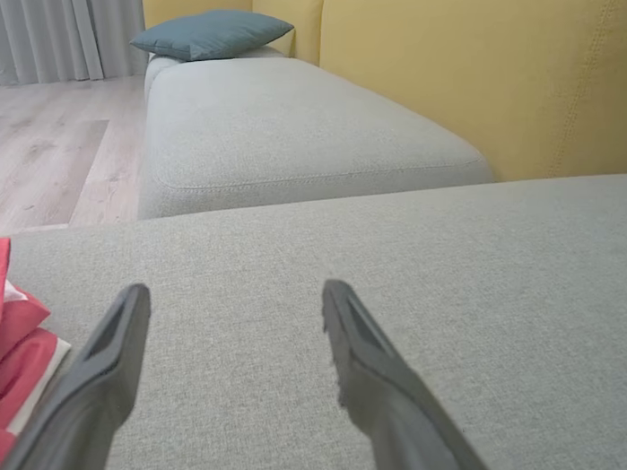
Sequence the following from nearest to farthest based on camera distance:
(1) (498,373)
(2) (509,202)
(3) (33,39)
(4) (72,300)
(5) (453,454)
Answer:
(5) (453,454) < (1) (498,373) < (4) (72,300) < (2) (509,202) < (3) (33,39)

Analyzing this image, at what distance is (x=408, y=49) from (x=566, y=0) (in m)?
0.41

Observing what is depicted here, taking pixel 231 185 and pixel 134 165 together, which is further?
pixel 134 165

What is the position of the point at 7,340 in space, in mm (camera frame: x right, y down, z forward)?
(-173, 60, 219)

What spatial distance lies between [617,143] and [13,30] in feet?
12.34

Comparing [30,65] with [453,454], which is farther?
[30,65]

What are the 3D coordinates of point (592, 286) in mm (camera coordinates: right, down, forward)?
(196, 37, 344)

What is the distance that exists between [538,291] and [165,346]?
0.854 ft

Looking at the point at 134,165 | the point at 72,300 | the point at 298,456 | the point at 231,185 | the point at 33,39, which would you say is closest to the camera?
the point at 298,456

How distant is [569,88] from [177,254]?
24.02 inches

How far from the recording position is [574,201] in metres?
0.49

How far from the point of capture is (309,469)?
0.20 meters

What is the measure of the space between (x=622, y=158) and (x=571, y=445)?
62.9cm

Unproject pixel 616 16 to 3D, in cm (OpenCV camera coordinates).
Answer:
(38.6, -28.1, 63.4)

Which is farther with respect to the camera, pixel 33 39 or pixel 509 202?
pixel 33 39

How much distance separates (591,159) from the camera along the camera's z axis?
719 mm

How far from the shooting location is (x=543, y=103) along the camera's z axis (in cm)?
71.7

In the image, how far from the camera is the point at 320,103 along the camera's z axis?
35.57 inches

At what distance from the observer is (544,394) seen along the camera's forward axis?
256 millimetres

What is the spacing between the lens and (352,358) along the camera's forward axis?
8.4 cm

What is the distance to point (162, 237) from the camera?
0.40 metres

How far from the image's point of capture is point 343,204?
48.3 centimetres

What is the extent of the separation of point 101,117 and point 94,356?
251.3 cm
